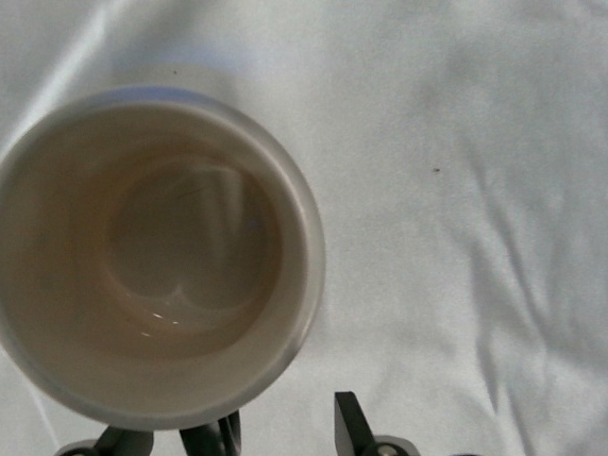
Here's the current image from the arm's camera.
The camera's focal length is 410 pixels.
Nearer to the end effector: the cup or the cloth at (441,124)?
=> The cup.
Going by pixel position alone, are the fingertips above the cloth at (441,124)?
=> No.
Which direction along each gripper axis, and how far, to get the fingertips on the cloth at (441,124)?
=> Right by 96 mm / up by 120 mm / forward by 51 mm.
